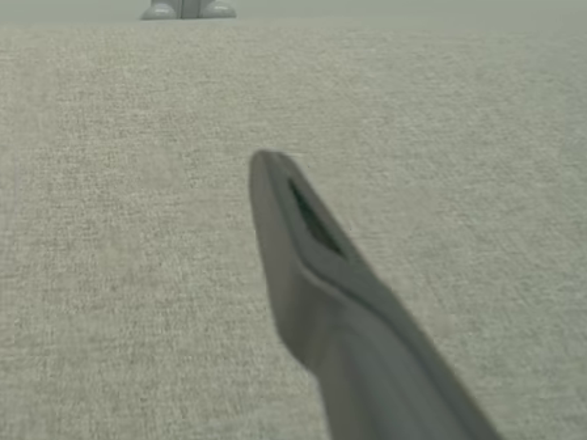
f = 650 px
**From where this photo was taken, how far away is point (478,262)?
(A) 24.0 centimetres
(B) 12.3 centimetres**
A

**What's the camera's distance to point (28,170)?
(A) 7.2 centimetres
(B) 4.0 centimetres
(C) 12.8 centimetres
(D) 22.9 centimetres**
D

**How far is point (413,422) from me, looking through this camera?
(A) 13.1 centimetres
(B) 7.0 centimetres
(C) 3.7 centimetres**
B

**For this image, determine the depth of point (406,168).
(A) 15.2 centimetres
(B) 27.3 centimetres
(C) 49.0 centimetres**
B

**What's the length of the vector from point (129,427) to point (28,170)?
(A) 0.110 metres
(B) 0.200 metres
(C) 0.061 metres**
A

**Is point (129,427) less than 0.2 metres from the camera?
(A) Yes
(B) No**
A

